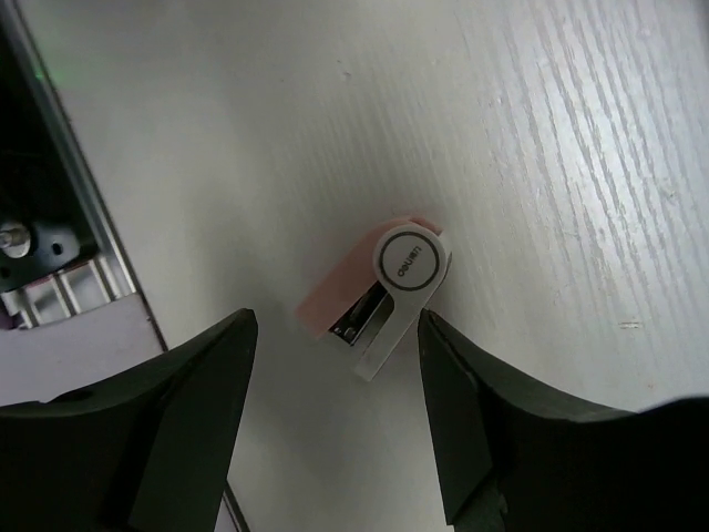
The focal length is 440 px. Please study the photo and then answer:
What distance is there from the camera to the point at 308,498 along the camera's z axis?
21.9cm

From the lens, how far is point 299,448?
0.21 metres

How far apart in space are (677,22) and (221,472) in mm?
195

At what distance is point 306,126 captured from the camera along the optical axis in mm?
179

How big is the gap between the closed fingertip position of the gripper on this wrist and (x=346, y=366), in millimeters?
55

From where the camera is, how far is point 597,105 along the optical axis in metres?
0.15

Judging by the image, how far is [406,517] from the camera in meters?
0.21

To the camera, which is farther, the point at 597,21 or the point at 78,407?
the point at 597,21

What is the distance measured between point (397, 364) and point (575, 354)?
0.236 feet

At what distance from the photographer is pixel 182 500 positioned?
88 millimetres

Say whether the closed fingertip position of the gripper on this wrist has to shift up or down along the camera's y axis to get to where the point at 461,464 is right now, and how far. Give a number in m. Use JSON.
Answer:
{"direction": "down", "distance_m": 0.025}

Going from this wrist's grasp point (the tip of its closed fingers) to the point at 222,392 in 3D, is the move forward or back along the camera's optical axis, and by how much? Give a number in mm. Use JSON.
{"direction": "back", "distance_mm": 36}

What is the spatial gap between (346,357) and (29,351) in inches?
7.43

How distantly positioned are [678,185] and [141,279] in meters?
0.23

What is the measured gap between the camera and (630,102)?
0.15m

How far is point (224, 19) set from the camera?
179 mm

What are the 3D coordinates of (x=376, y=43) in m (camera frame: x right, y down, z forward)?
(0.008, -0.088, 0.165)

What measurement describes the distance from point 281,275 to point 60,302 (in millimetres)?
132

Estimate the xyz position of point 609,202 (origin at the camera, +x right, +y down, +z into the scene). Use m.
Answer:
(0.092, -0.025, 0.156)

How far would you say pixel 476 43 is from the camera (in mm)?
156

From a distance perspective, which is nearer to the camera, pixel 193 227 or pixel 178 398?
pixel 178 398

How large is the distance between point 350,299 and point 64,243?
153 mm

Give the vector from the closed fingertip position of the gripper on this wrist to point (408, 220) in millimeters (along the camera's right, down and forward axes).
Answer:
(28, -38, 24)

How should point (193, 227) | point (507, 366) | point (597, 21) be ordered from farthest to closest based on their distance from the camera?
point (193, 227)
point (597, 21)
point (507, 366)

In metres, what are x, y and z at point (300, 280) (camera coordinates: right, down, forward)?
(-0.024, 0.004, 0.194)

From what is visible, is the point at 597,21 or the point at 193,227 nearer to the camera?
the point at 597,21

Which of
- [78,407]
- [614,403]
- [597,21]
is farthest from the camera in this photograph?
[614,403]
